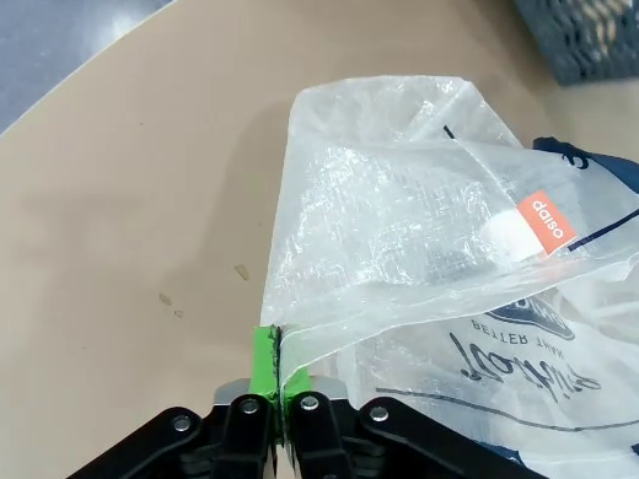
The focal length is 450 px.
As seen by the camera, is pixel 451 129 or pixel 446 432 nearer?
pixel 446 432

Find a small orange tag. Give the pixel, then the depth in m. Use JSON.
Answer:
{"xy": [543, 220], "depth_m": 0.201}

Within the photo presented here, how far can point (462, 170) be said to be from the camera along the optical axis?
0.685 ft

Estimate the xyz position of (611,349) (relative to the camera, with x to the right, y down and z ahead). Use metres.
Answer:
(0.194, 0.073, 0.245)

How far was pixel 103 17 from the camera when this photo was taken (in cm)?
101.0

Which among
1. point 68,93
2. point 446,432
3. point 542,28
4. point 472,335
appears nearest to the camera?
point 446,432

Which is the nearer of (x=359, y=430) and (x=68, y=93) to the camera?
(x=359, y=430)

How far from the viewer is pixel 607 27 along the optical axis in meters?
0.252

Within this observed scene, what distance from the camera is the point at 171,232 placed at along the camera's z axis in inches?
11.85

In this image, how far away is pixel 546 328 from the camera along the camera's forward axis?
0.244 m

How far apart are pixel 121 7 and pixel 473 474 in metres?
1.293

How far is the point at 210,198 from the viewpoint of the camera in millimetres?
306

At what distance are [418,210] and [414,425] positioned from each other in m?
0.121

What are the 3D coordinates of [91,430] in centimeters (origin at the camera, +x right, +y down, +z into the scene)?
(-17.6, 15.0, 29.4)

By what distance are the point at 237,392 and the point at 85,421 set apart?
257mm

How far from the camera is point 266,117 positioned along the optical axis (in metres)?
0.311

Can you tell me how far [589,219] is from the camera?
227 millimetres

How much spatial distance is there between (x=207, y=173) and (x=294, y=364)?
20.0 centimetres
